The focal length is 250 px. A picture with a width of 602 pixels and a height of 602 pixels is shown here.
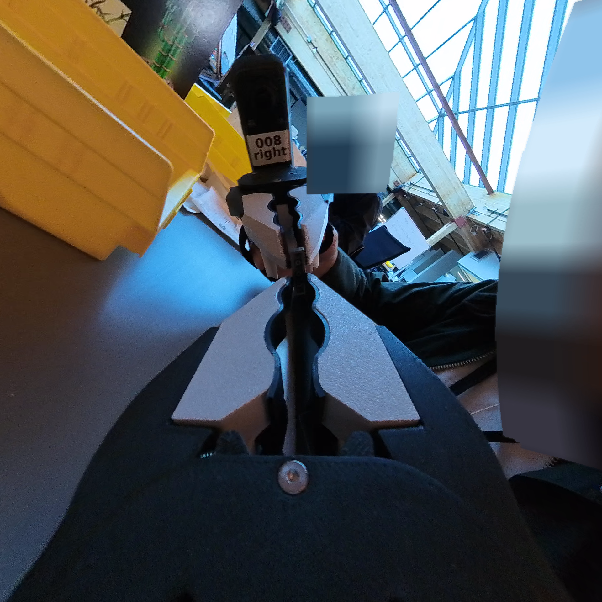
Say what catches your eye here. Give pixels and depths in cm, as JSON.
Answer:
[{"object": "grey table", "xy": [81, 342], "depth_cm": 15.0}]

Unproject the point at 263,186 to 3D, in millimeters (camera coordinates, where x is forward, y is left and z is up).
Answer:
(223, 33, 101)

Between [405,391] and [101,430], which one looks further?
[101,430]

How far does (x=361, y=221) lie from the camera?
1.111 m

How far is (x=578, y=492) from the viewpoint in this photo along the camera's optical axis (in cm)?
21.1

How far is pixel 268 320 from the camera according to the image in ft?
0.322

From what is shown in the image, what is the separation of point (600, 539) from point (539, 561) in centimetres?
27.5

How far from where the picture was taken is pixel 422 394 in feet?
0.231

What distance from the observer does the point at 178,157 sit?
317mm

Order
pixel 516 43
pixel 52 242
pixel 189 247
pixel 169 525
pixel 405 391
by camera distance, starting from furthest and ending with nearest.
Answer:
pixel 516 43
pixel 189 247
pixel 52 242
pixel 405 391
pixel 169 525

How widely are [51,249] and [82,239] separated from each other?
18 millimetres

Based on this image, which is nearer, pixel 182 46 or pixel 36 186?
pixel 36 186

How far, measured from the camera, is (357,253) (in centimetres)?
130.5

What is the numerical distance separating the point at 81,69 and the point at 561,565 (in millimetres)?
609

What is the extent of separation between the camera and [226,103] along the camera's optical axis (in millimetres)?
1071

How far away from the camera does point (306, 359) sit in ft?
1.020

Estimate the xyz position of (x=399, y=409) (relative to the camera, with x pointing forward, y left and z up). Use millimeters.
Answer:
(67, -26, -28)

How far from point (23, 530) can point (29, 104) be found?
193mm
